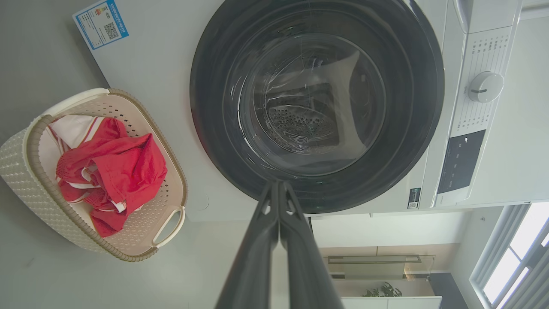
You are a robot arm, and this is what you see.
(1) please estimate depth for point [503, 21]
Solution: 24.1 cm
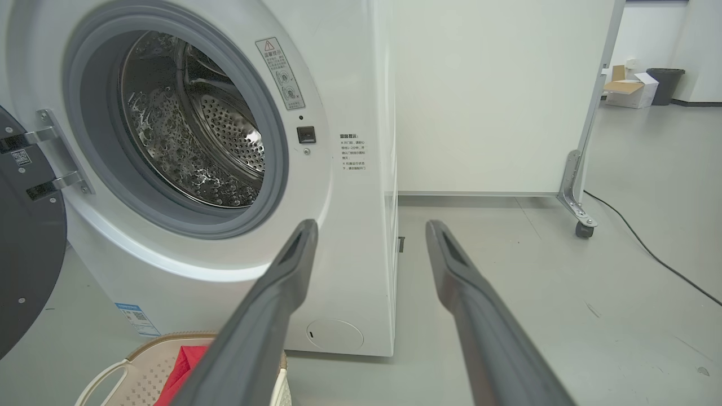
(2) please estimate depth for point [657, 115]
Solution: 178.9 cm
